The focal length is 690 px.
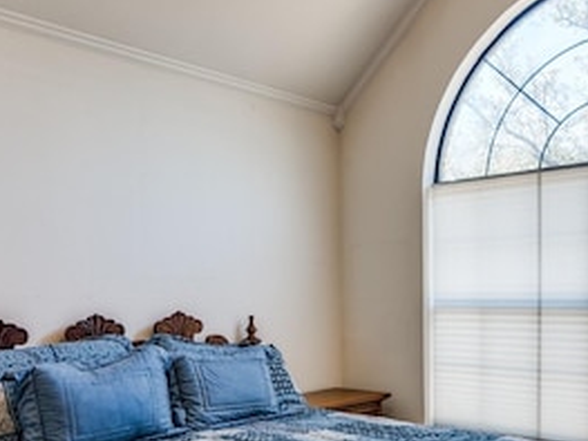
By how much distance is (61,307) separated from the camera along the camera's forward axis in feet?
10.4

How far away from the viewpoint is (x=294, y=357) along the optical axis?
13.4 ft

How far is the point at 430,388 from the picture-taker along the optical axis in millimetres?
3908

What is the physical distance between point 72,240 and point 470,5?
95.7 inches

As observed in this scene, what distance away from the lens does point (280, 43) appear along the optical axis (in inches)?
153

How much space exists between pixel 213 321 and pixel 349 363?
103 cm

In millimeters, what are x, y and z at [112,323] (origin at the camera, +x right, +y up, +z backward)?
(-851, -497, -3301)

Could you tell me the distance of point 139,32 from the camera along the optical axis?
3482 mm

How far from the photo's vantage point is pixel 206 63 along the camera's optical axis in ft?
12.4

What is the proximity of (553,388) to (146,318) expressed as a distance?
6.99 ft

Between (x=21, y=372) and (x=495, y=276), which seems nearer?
(x=21, y=372)

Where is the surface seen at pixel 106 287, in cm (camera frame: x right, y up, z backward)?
(-89, -33, -333)

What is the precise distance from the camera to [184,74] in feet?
12.3

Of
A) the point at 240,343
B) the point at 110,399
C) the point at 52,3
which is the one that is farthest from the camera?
the point at 240,343

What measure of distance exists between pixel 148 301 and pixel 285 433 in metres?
1.12

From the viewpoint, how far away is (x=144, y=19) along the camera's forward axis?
343 cm

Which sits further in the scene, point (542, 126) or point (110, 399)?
point (542, 126)

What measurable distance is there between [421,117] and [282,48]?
88 cm

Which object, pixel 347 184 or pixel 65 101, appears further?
pixel 347 184

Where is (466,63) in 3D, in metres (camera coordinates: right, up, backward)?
(0.96, 0.86, -3.87)

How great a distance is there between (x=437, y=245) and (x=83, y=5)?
2.21 m

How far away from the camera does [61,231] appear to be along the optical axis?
126 inches

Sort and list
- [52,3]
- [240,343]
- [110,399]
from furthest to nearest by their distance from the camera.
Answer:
[240,343]
[52,3]
[110,399]
